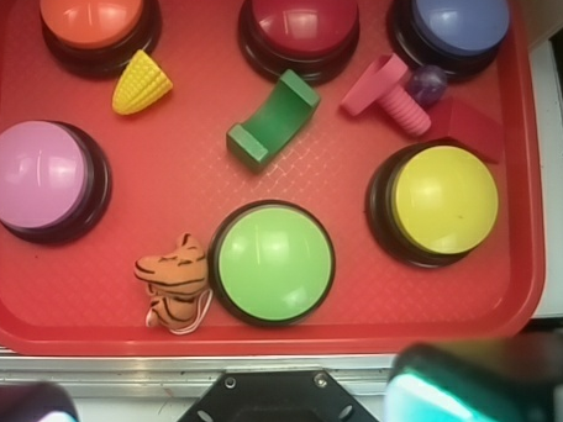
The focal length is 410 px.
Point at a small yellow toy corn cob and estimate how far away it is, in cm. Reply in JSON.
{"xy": [141, 84], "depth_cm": 26.3}
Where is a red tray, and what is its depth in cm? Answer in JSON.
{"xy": [88, 312], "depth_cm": 27.8}
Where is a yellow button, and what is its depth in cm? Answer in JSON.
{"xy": [442, 200], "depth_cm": 25.6}
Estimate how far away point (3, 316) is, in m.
0.273
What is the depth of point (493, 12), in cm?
26.1
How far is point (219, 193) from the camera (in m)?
0.285
